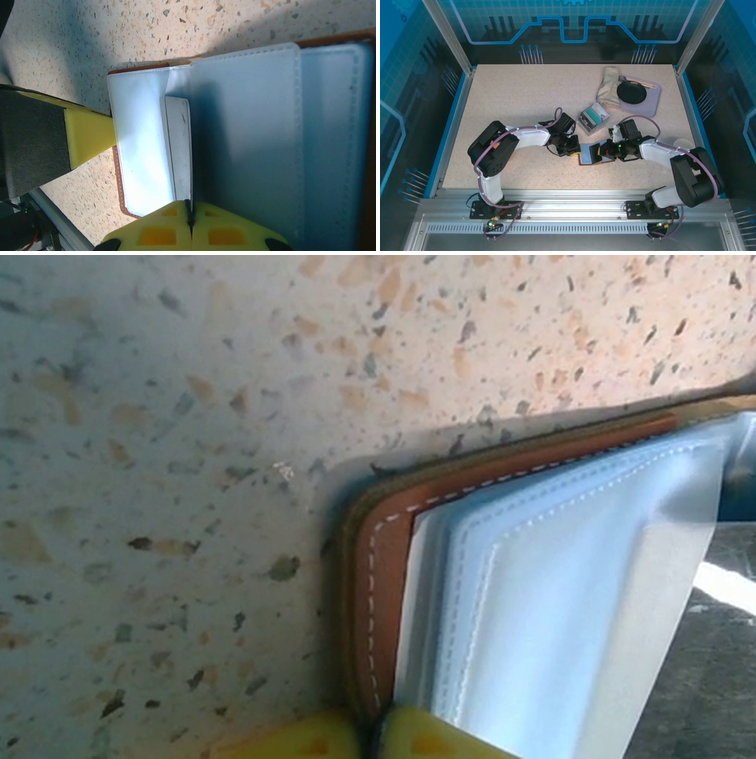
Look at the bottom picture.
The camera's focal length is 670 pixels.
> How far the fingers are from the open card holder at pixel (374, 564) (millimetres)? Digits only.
33
